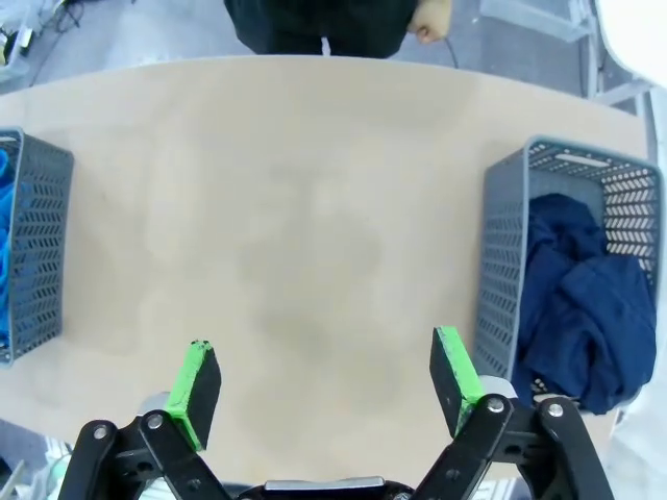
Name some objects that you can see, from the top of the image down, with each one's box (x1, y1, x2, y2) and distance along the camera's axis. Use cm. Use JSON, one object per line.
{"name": "gray plastic basket", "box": [0, 128, 74, 367], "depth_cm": 38.2}
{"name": "gray plastic basket", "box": [473, 138, 662, 379], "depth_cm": 40.7}
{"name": "navy blue cloth", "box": [513, 195, 657, 415], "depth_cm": 28.7}

